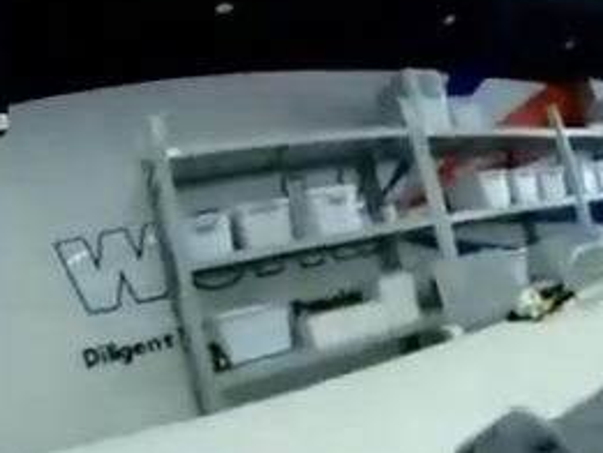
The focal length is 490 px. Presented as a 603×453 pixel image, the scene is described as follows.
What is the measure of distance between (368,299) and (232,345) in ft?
3.419

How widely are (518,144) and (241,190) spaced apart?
7.518 feet

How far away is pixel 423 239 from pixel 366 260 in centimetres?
49.3

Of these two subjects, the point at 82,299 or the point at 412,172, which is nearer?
the point at 82,299

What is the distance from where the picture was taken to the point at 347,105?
12.051 feet

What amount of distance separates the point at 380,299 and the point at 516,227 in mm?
1804

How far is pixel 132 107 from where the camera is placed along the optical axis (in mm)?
3032

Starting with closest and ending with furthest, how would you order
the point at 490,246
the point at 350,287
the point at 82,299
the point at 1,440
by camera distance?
the point at 1,440, the point at 82,299, the point at 350,287, the point at 490,246

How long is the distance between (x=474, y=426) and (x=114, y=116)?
2.936 meters

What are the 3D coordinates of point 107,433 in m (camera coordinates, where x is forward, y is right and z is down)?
(2.397, -1.091, 1.121)

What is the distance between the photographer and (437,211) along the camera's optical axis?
281.6 cm

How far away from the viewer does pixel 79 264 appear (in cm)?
260.8

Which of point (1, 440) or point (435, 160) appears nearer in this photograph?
point (1, 440)

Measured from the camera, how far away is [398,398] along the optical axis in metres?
0.862

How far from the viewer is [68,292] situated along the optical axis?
8.309ft

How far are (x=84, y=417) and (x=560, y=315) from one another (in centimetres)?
238.7

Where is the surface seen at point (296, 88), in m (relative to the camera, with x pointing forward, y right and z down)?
(3.535, -0.033, -1.021)

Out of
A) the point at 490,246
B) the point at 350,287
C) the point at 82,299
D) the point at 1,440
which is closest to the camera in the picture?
the point at 1,440

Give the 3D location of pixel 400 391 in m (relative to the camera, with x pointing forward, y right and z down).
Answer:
(0.906, 0.196, 0.319)

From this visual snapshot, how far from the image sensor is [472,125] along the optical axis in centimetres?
328.2

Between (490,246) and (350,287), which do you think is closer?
(350,287)

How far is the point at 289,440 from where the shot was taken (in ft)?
2.439

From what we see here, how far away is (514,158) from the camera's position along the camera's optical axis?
409.9 cm
